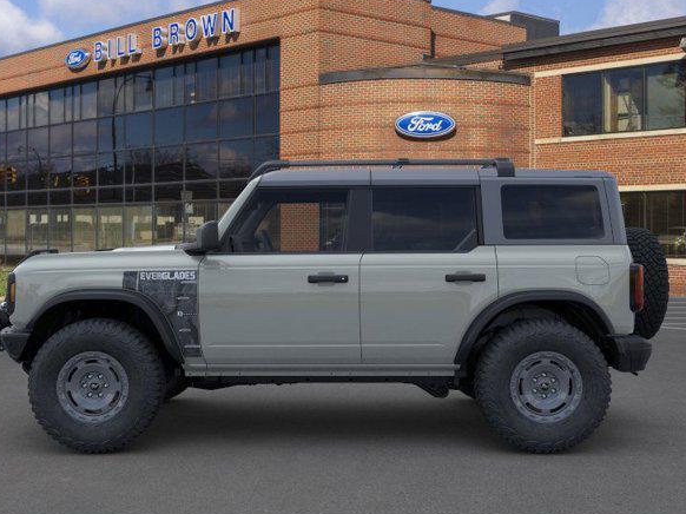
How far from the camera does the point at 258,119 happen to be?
29448 mm

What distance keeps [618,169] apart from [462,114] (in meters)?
4.50

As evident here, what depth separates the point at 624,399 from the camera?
887 centimetres

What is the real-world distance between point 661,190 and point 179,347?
2025 centimetres

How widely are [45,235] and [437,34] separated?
1835 cm

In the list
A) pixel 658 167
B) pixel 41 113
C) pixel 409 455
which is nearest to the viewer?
pixel 409 455

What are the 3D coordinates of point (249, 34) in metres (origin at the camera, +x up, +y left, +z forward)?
(7.13, 3.01, 29.12)

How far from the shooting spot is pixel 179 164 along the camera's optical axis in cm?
3210

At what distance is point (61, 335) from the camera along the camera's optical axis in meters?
6.65

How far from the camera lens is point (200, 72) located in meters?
31.3

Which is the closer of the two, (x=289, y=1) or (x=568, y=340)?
(x=568, y=340)

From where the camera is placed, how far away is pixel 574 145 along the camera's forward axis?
25777 mm

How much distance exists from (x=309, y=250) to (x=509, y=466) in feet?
6.83

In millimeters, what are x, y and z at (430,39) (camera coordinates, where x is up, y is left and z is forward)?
(7328, -2958, 30663)

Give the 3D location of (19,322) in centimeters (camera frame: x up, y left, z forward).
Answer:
(-49, 240, 674)

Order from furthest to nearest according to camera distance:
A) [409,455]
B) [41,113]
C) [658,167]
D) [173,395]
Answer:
[41,113], [658,167], [173,395], [409,455]

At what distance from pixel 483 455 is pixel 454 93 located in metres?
20.2

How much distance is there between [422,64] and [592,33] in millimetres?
4683

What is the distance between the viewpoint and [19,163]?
129ft

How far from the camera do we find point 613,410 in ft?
27.0

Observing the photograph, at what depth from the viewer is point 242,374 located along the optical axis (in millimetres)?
6721

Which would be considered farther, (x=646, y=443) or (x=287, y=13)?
(x=287, y=13)
